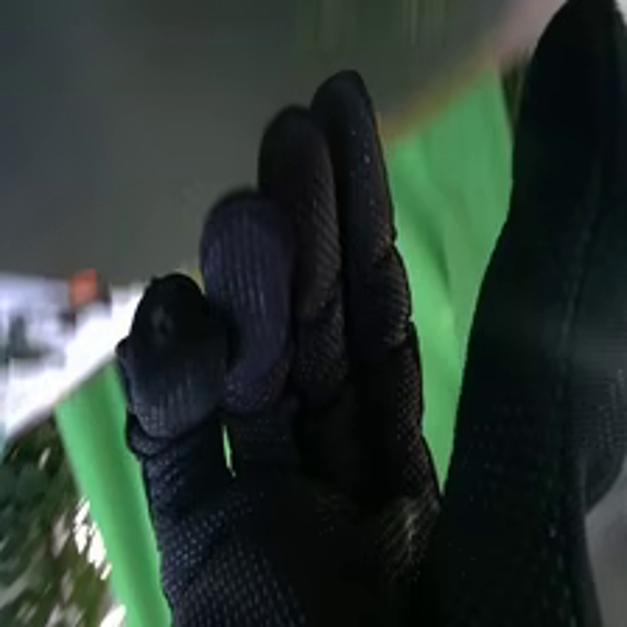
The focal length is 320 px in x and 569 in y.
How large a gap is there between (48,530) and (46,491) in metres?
0.17

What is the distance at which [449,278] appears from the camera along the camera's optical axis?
4.410 feet

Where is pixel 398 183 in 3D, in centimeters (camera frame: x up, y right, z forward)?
(29.6, 33.9, 129.9)

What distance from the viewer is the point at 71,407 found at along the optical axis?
1.25 meters

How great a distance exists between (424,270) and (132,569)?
1.38 meters

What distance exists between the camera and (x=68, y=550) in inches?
99.81

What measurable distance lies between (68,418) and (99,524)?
0.27 meters

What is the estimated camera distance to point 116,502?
1.25m

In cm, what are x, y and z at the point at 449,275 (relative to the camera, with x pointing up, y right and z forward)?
(8.5, 56.4, 134.1)

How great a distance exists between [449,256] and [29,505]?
3.16 m

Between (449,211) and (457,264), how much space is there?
5.16 inches

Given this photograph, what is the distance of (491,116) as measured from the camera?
1.29 metres

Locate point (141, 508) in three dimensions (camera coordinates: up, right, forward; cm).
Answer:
(-44.8, -70.9, 127.1)

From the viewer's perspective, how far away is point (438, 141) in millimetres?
1278

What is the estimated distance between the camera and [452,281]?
4.372 ft

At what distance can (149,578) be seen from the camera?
126.7 cm

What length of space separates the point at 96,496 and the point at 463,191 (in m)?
1.63

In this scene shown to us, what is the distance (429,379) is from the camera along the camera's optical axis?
1.37 m
